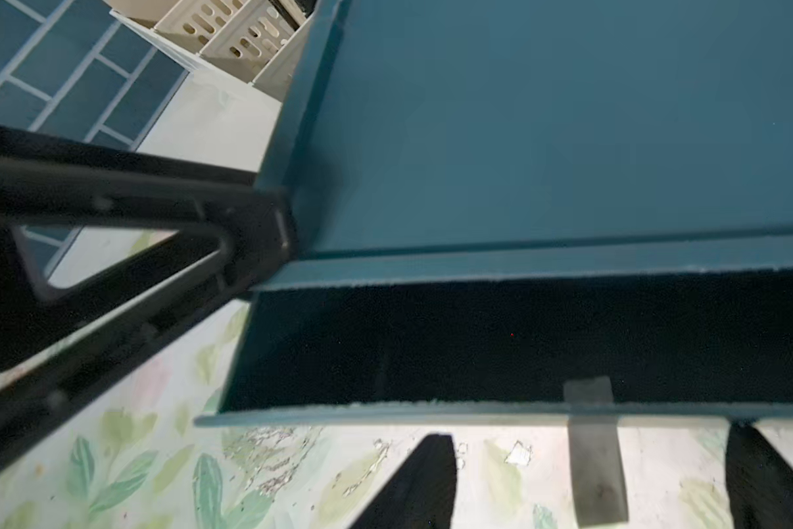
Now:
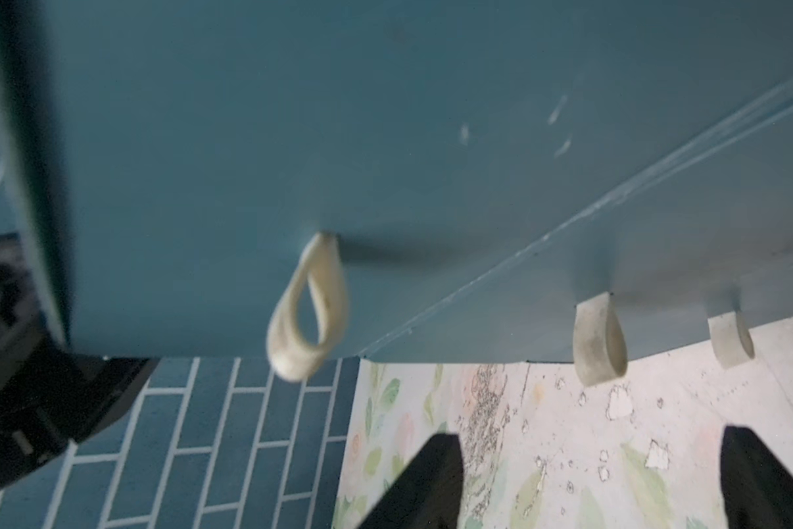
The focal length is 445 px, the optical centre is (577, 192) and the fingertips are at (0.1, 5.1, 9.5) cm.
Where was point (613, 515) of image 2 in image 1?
[462, 499]
